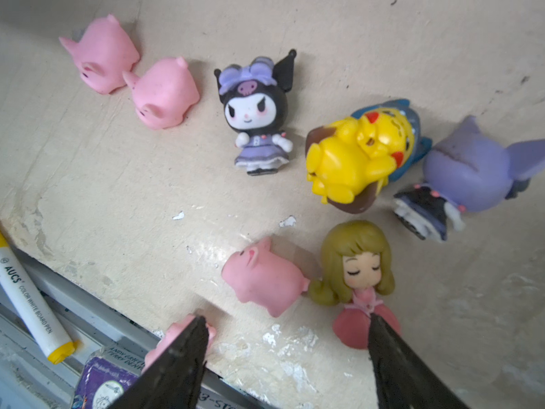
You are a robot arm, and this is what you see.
Q1. Can you see whether the marker @ (18,286) or the blonde girl @ (357,269) is farther from the camera? Answer in a sentence.
A1. The marker is the farther one.

Q2. What is the depth value of the book @ (106,382)? Tell me briefly.
A2. 162 millimetres.

Q3. Estimate the distance between the camera and the spot at pixel (198,125). Tell me briefly.
A3. Depth: 168 millimetres.

Q4. Say the depth of the spot at pixel (294,90). Answer in a sentence.
A4. It's roughly 149 millimetres from the lens.

Q5. does the camera sit more than 200 millimetres from the spot at pixel (353,51)
A5. nope

Q6. Which is nearest the camera out of the spot at pixel (311,390) and the spot at pixel (50,291)? Tell me briefly.
A6. The spot at pixel (311,390), by the look of it.

Q7. Depth to the spot at pixel (514,363), please. Answer in a sentence.
A7. The spot at pixel (514,363) sits about 114 millimetres away.

